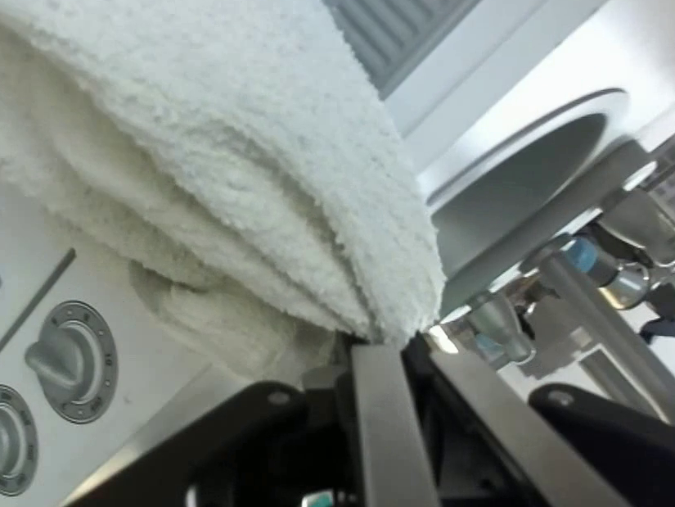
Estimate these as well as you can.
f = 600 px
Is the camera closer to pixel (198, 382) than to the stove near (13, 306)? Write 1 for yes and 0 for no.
1
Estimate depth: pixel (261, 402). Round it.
Around 0.11 metres.
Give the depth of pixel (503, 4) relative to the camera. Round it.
Roughly 0.18 metres.
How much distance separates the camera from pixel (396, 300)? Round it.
The depth is 0.14 metres.
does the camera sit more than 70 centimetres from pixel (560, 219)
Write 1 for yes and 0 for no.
0
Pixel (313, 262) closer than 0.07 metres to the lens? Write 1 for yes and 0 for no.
0
